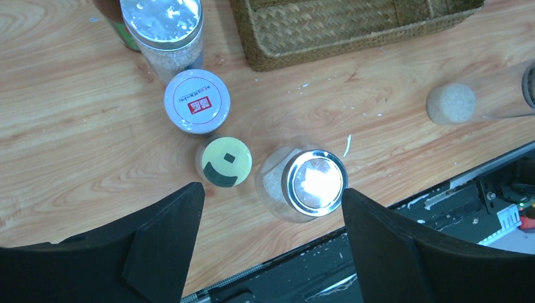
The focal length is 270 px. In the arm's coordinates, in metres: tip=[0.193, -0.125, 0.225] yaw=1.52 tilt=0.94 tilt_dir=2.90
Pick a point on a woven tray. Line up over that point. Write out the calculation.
Woven tray: at (296, 31)
Where the gripper would land: (243, 178)
Error right in the picture ≈ 0.082 m
Error up in the picture ≈ 0.198 m
Picture right, in the arm's axes = (cos(yaw), sin(yaw)) = (cos(1.52), sin(1.52)) = (0.051, 0.999)
Picture up, in the arm's axes = (-sin(yaw), cos(yaw)) = (-0.999, 0.051)
Move = error right * picture right + error up * picture up = 0.082 * (0.051, 0.999) + 0.198 * (-0.999, 0.051) = (-0.194, 0.092) m
New position = tip + move = (0.193, -0.125) + (-0.194, 0.092) = (-0.001, -0.033) m
Length of the move = sqrt((-0.194)^2 + 0.092^2) = 0.215 m
Lined up before moving (within 0.02 m)? 0.215 >= 0.02, so no
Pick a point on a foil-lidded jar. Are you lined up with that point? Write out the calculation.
Foil-lidded jar: at (164, 22)
Where the gripper would land: (243, 178)
Error right in the picture ≈ -0.068 m
Error up in the picture ≈ 0.115 m
Picture right, in the arm's axes = (cos(yaw), sin(yaw)) = (cos(1.52), sin(1.52)) = (0.051, 0.999)
Picture up, in the arm's axes = (-sin(yaw), cos(yaw)) = (-0.999, 0.051)
Move = error right * picture right + error up * picture up = -0.068 * (0.051, 0.999) + 0.115 * (-0.999, 0.051) = (-0.118, -0.062) m
New position = tip + move = (0.193, -0.125) + (-0.118, -0.062) = (0.075, -0.187) m
Length of the move = sqrt((-0.118)^2 + (-0.062)^2) = 0.133 m
Lined up (within 0.02 m)? 0.133 >= 0.02, so no
